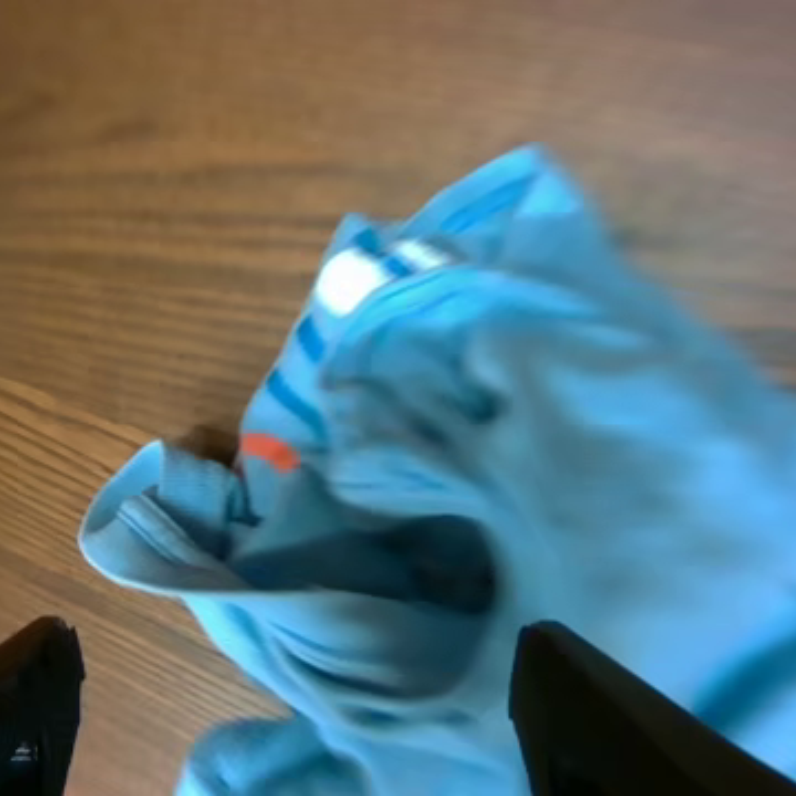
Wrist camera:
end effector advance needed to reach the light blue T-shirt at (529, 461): 9.0 cm
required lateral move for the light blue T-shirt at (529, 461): Right
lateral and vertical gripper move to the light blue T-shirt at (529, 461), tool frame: Right by 6.0 cm, then down by 2.1 cm
